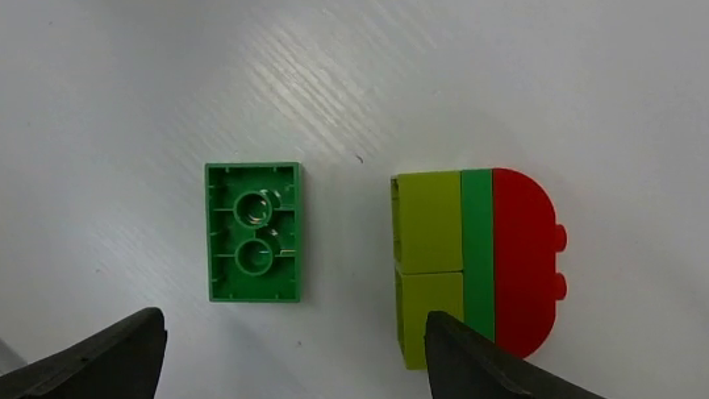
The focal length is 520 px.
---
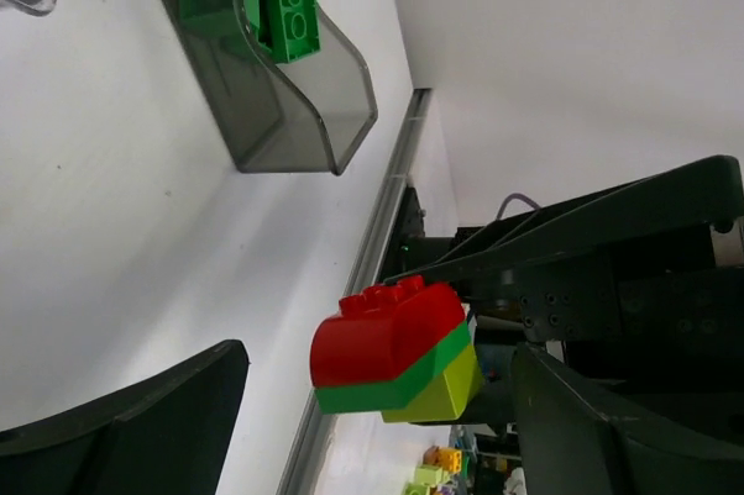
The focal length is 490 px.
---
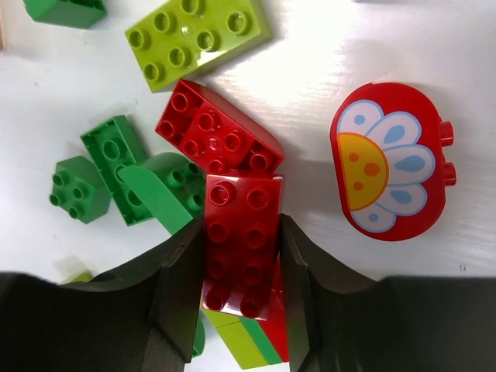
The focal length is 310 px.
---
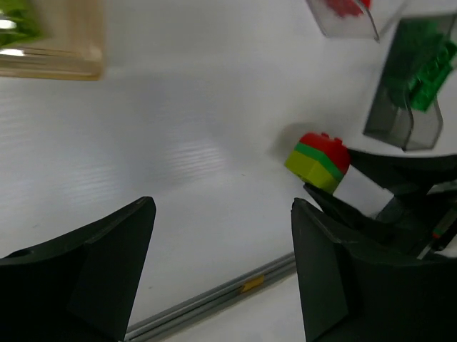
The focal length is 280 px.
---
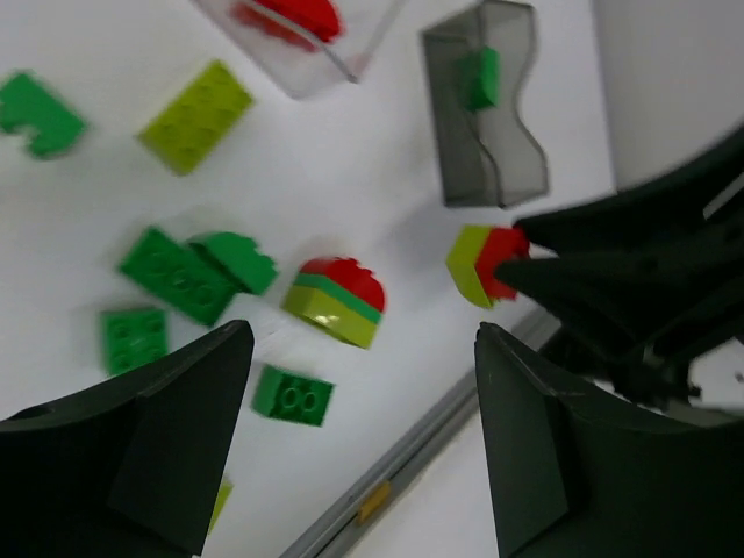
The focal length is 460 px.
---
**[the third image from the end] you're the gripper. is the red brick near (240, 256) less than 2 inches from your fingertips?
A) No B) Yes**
B

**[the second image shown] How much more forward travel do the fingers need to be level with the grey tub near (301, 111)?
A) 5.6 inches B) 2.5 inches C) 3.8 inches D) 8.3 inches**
A

